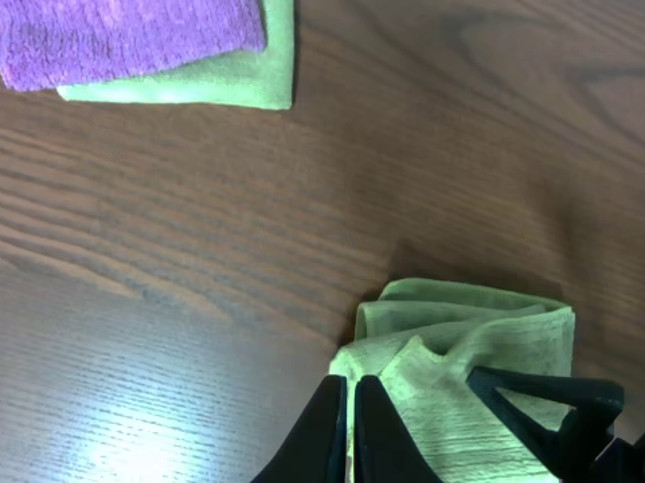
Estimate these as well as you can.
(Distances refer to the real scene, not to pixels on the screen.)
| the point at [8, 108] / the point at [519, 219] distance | 0.35 m |
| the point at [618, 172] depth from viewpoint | 0.33 m |
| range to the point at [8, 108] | 0.28 m |
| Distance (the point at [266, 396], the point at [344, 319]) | 0.07 m |
